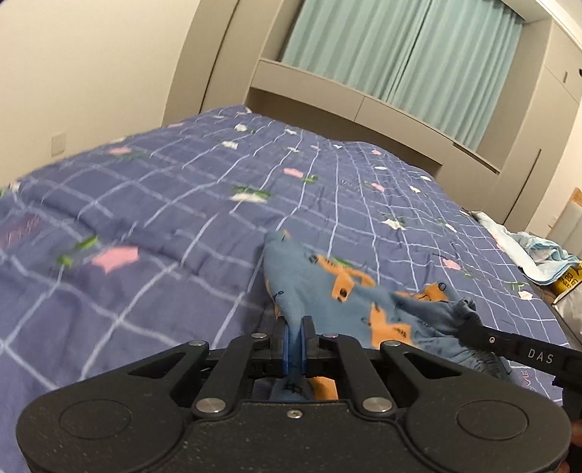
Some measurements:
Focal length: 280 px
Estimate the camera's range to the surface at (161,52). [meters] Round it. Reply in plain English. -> Measured from the camera, the surface at (161,52) is 1.32 m away.
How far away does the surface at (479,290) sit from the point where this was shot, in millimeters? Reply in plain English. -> Seen from the camera, the surface at (479,290) lies at a depth of 373 mm.
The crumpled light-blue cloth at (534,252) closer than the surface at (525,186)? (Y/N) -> Y.
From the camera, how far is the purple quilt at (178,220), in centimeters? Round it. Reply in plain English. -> The estimated depth of the purple quilt at (178,220) from the camera is 29 cm.
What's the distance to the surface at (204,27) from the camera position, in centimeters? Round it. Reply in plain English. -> In this image, the depth of the surface at (204,27) is roughly 143 cm.
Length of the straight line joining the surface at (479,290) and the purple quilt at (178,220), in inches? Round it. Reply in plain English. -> Between the surface at (479,290) and the purple quilt at (178,220), the distance is 17 in.
